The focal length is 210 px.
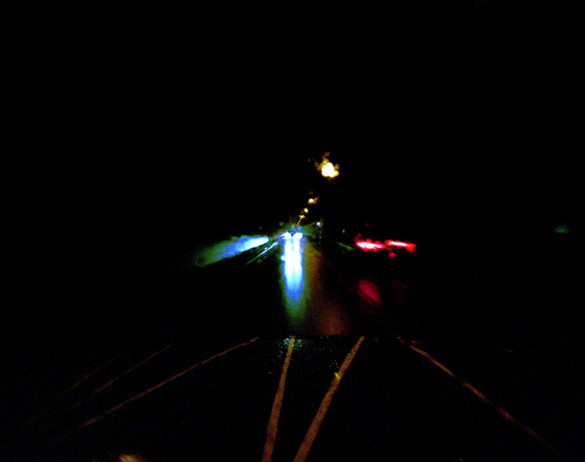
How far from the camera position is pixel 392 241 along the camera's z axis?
6358 millimetres

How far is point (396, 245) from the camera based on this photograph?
616cm

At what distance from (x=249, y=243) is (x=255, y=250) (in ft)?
2.23

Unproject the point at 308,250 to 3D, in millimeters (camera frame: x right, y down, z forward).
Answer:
(1250, 1456, 16984)

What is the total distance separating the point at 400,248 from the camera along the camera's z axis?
20.3ft

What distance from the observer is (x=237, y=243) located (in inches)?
513

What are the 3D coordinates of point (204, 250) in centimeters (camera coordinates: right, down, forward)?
(-354, 70, 819)

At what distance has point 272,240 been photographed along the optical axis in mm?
31796

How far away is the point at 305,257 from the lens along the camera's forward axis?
42.0 feet

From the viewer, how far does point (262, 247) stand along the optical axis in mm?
18481

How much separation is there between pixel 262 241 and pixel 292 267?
43.9 ft

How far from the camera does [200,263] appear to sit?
778 centimetres

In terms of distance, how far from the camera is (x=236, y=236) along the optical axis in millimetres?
12998

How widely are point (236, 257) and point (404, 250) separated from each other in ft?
29.8

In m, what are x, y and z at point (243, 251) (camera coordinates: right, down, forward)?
(-3.42, 1.24, 14.04)
